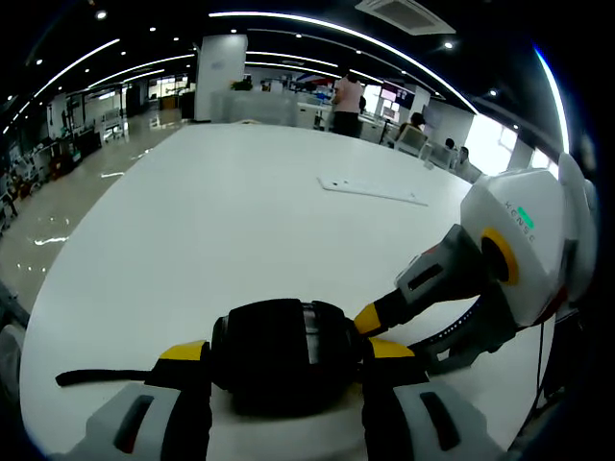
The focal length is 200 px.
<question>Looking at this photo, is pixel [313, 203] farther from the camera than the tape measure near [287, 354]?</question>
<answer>yes</answer>
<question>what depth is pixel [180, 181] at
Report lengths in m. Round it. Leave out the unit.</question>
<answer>0.32</answer>
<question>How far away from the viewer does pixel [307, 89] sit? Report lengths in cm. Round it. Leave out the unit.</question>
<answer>458</answer>
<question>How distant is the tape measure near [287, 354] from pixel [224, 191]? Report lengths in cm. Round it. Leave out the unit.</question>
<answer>29</answer>
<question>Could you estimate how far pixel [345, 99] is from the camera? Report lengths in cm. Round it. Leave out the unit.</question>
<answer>220</answer>
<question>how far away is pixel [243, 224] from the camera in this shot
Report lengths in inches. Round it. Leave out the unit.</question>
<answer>10</answer>
